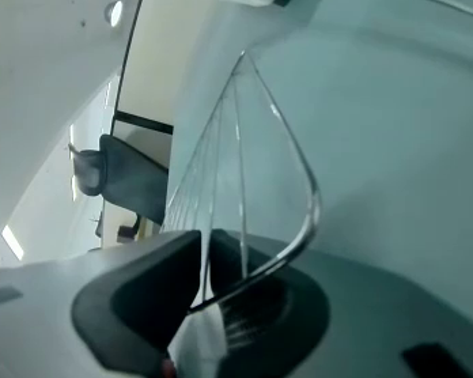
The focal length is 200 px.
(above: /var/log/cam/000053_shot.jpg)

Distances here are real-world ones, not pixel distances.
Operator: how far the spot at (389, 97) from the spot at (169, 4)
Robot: 71.4 cm
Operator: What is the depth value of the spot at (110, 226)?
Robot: 130.2 cm
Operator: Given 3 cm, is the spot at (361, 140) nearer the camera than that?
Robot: nope
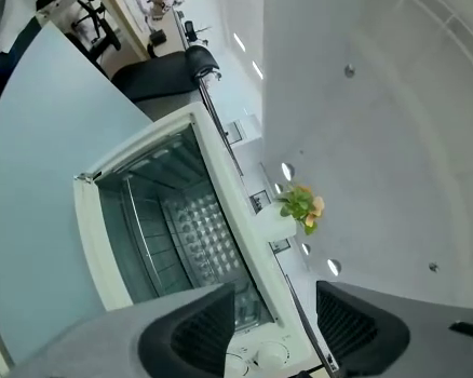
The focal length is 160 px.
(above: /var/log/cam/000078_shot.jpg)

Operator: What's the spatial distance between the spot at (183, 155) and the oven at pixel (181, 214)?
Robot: 22.1 cm
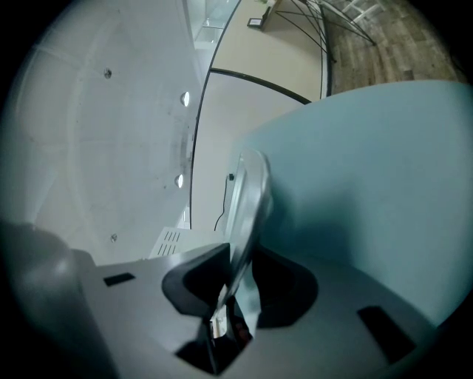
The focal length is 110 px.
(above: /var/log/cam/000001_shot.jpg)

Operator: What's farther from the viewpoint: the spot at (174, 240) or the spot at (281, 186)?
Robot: the spot at (174, 240)
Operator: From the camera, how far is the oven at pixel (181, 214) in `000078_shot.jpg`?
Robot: 47.8 cm
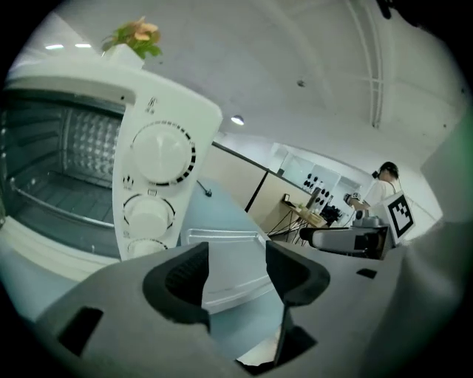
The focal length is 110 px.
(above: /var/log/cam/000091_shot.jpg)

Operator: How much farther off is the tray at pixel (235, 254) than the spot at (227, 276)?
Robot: 7.5 cm
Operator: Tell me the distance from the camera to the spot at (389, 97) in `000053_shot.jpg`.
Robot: 6.2 cm
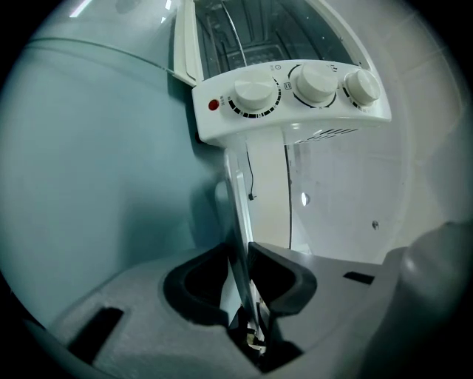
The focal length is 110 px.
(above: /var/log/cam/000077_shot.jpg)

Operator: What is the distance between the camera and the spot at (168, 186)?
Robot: 9.9 cm
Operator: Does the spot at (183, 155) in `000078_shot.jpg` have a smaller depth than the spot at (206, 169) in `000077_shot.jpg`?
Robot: nope
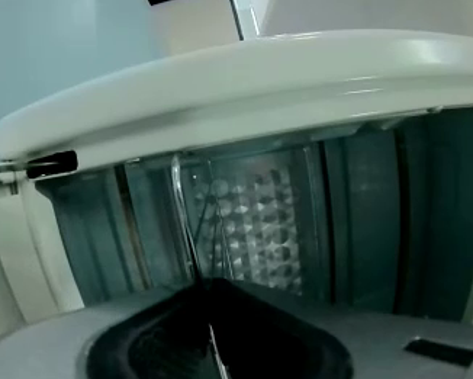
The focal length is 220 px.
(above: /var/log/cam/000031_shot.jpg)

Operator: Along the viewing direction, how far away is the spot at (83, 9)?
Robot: 14.2 cm
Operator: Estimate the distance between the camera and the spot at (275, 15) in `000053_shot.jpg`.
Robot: 13.8 cm
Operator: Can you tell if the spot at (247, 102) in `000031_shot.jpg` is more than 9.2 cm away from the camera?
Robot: nope
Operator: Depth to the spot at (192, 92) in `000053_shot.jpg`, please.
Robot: 42.9 cm
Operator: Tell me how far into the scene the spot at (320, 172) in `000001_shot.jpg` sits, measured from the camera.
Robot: 8.8 cm
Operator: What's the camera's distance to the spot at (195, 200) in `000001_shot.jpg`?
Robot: 77.0 cm
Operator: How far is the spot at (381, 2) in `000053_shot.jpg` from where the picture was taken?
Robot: 5.7 cm
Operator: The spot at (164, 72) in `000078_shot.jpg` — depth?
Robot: 85.9 cm
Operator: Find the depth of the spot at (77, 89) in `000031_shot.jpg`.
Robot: 5.4 cm
